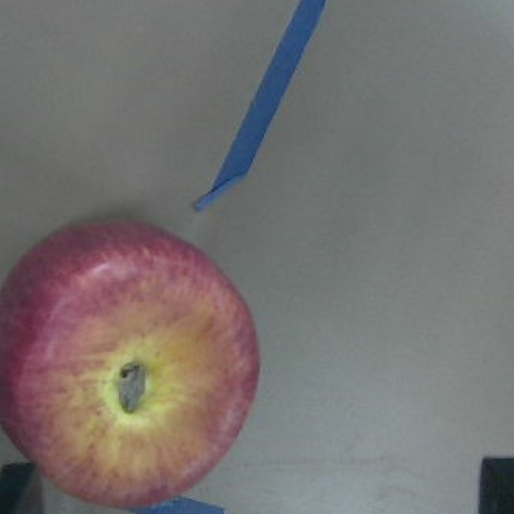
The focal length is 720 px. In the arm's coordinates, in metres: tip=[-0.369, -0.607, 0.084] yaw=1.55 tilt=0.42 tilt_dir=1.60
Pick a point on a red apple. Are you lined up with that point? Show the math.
Red apple: at (122, 346)
Spot straight below the gripper: (163, 395)
Offset right in the picture ≈ -0.012 m
Offset up in the picture ≈ 0.017 m
Picture right, in the arm's axes = (cos(yaw), sin(yaw)) = (cos(1.55), sin(1.55)) = (0.021, 1.000)
Picture up, in the arm's axes = (-sin(yaw), cos(yaw)) = (-1.000, 0.021)
Move = offset right × picture right + offset up × picture up = -0.012 × (0.021, 1.000) + 0.017 × (-1.000, 0.021) = (-0.017, -0.012) m
Target = tip + move = (-0.369, -0.607) + (-0.017, -0.012) = (-0.386, -0.619) m
Length of the move = √((-0.017)² + (-0.012)²) = 0.021 m
Lined up (within 0.02 m)? 0.021 ≥ 0.02, so no
